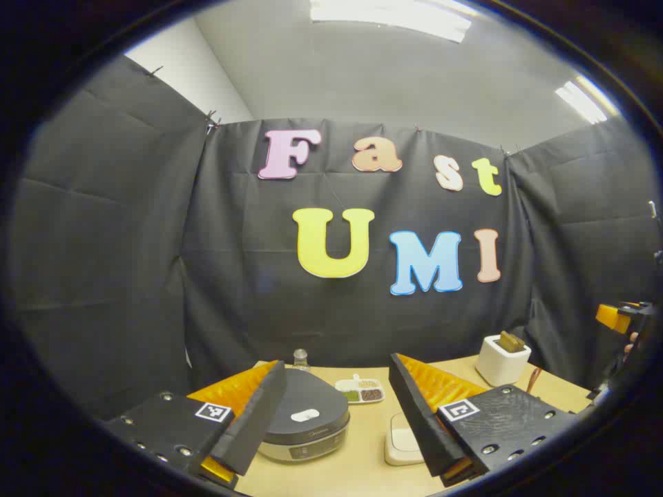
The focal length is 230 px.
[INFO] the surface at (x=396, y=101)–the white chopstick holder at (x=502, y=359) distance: 118in
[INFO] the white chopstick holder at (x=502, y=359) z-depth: 20in
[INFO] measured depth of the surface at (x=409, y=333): 36in
